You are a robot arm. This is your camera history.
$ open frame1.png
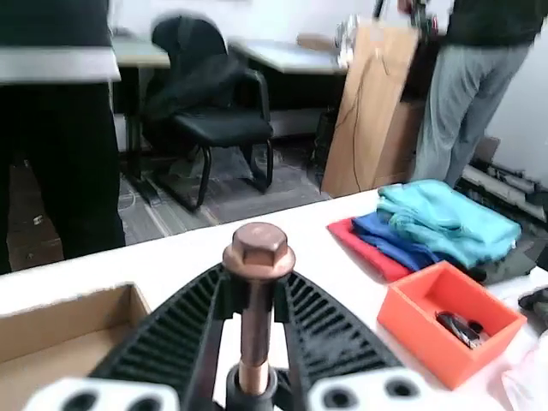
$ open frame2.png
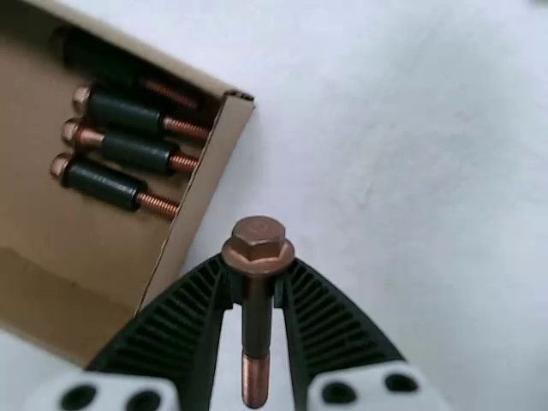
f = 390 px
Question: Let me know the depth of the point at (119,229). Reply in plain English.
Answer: The point at (119,229) sits about 226 mm away.

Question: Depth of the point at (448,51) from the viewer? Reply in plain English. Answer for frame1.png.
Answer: The camera is 1438 mm from the point at (448,51).

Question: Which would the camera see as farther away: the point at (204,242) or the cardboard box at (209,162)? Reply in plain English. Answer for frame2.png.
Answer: The point at (204,242) is further.

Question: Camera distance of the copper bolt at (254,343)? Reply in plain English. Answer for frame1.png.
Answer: Its depth is about 139 mm.

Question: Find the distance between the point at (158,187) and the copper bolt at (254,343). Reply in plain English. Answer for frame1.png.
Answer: Looks like 1893 mm.

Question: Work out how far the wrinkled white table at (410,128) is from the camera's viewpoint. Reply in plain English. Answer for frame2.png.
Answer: 197 mm or so.

